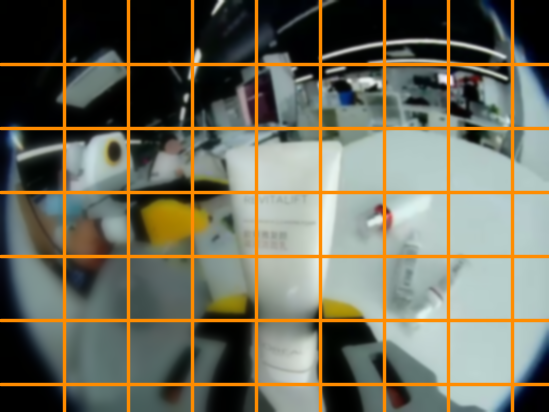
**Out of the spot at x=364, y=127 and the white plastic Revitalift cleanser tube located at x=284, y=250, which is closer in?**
the white plastic Revitalift cleanser tube located at x=284, y=250

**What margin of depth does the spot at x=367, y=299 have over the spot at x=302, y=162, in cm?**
11.7 cm

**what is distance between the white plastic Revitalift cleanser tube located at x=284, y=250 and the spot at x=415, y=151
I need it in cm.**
68.5 cm

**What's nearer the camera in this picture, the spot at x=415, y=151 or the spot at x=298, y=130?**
the spot at x=415, y=151

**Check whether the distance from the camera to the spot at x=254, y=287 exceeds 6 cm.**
yes

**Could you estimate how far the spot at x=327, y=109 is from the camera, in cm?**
312.2 cm

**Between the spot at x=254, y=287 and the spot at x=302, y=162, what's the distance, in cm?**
6.7 cm

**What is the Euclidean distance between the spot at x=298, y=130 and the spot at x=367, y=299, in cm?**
387.3 cm

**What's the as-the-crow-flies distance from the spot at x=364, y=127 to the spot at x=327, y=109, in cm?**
122.6 cm

